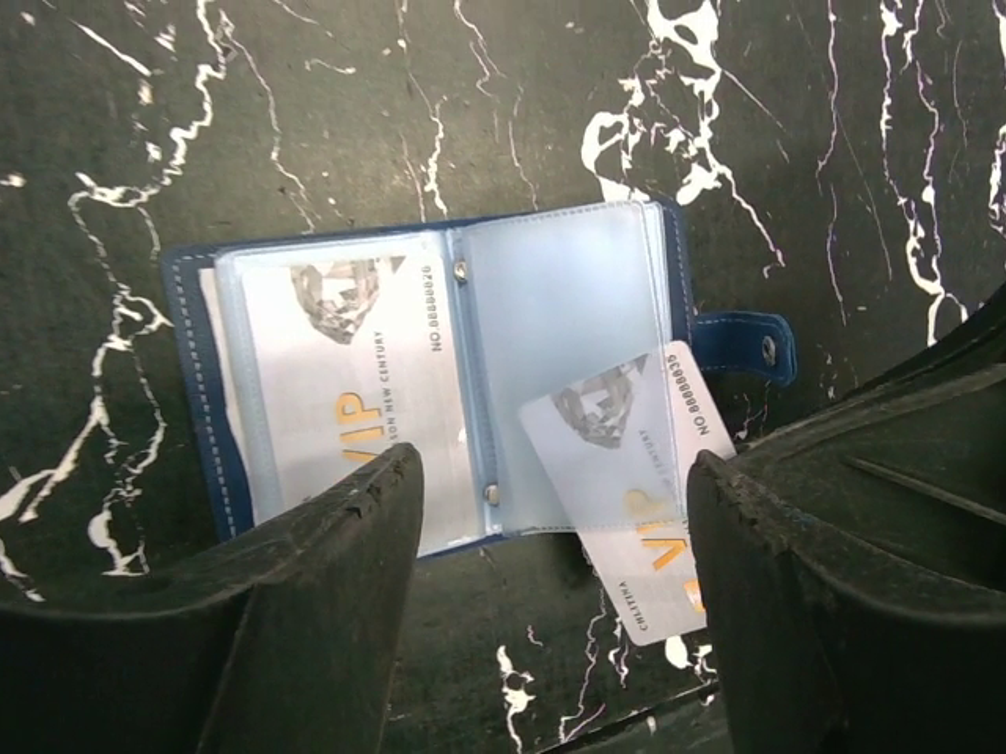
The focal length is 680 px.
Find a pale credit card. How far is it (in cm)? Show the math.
Position in the image: (346, 313)
Opposite edges: (264, 415), (460, 386)
Apparent size = sqrt((460 - 264)**2 + (415 - 386)**2) = 198 px
Actual size ~ 5.4 cm
Distance from the camera = focal length * actual size / apparent size = 680 * 5.4 / 198 = 18.5 cm
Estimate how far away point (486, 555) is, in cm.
22.4
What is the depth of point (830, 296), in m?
0.266
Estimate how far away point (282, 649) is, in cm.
7.7
